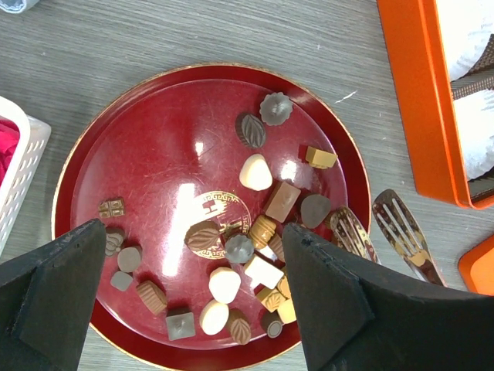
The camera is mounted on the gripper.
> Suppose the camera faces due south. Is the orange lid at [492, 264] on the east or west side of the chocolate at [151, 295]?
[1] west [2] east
1
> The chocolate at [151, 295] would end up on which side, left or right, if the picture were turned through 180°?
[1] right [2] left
1
